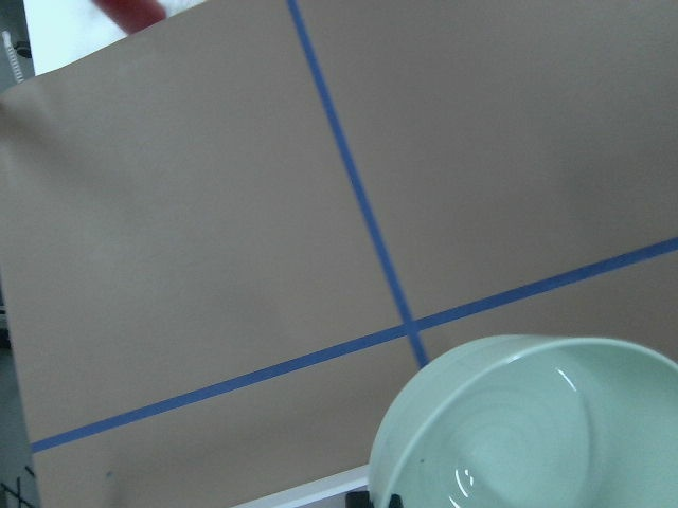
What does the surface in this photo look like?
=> It is a flat, plain brownish-grey surface with two blue lines that cross.
which one is more distant the bowl at (530,423) or point (534,134)
=> Point (534,134).
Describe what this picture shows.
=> A close view from above shows a smooth, pale green, rounded bowl-like object at the lower right, over a brownish-grey surface crossed by blue lines, with part of something white and red at the top left.
What depth does the camera see point (260,326) at? (in centimeters)
=> 45 centimeters.
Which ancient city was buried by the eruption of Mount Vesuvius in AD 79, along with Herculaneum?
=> Pompeii
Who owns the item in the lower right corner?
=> The photo can't show who owns it.
